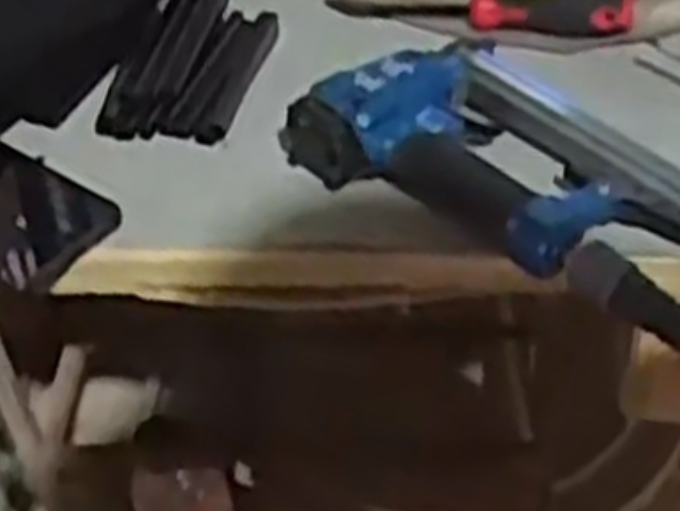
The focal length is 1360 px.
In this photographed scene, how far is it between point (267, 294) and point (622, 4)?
28.7 cm

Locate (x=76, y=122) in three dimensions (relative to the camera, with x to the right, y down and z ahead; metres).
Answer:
(-0.156, -0.079, 0.831)

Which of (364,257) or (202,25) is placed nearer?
(364,257)

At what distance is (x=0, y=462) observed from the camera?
74.6 cm

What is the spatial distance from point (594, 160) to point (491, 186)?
0.214ft

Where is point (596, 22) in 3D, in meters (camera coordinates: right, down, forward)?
(0.157, -0.143, 0.822)

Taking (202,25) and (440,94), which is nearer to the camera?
(440,94)

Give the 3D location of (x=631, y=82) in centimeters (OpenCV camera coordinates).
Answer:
(17.3, -10.3, 79.7)

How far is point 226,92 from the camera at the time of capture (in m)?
0.876

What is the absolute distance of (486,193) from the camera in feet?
2.361

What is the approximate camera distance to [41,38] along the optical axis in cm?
130.9

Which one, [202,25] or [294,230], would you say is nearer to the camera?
[294,230]

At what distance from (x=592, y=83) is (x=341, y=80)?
0.147 m

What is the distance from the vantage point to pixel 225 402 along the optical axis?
3.493ft

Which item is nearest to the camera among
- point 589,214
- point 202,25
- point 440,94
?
point 589,214

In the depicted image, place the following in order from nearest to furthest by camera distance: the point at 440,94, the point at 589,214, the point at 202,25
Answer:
1. the point at 589,214
2. the point at 440,94
3. the point at 202,25

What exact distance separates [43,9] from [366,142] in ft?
2.149

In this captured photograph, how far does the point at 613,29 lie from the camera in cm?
82.2

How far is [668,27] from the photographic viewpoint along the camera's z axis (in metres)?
0.828

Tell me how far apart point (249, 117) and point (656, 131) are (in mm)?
244

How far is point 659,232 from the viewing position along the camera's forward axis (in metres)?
0.708

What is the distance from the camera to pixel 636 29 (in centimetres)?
82.4

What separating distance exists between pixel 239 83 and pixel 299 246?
180 millimetres
